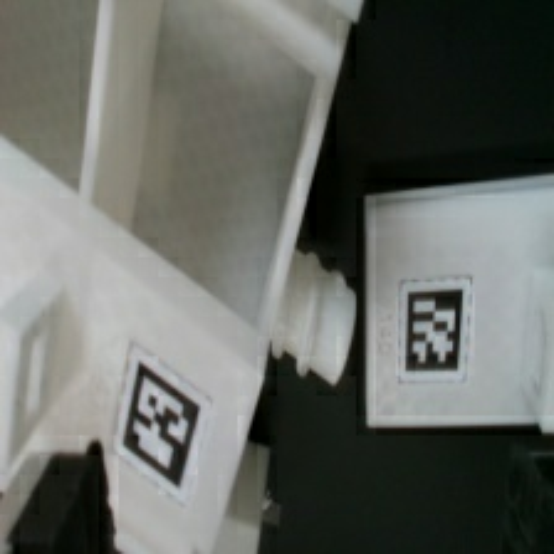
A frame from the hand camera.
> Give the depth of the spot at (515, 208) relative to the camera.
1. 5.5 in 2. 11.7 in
1.
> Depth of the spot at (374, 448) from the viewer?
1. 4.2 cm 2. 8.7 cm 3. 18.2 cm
3.
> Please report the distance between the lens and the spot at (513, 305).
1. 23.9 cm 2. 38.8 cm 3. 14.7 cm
3.
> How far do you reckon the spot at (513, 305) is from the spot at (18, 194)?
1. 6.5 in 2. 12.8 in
1.
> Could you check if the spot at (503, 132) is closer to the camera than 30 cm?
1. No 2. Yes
2.
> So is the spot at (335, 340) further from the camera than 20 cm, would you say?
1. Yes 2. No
2.
